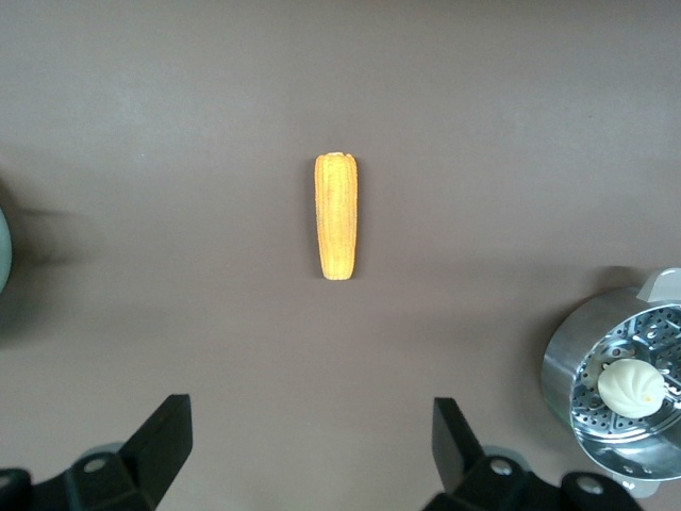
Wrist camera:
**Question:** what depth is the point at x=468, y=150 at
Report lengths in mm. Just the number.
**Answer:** 518

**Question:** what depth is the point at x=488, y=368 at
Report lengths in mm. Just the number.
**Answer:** 579

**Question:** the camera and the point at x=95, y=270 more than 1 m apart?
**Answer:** no

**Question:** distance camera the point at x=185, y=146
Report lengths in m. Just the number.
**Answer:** 0.513

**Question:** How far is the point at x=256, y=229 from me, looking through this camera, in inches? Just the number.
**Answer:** 21.1

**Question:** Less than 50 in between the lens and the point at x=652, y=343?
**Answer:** yes

